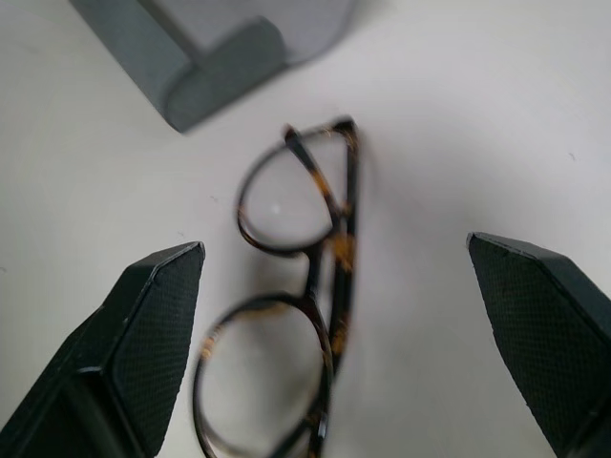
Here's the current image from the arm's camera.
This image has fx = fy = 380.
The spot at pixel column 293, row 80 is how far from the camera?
about 6.4 inches
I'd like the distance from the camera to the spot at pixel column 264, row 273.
about 5.0 inches
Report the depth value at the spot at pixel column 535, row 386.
about 2.9 inches
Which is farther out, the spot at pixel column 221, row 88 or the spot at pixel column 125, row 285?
the spot at pixel column 221, row 88
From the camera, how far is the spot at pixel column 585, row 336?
about 2.4 inches
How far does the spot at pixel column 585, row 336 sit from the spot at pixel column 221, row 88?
about 5.7 inches
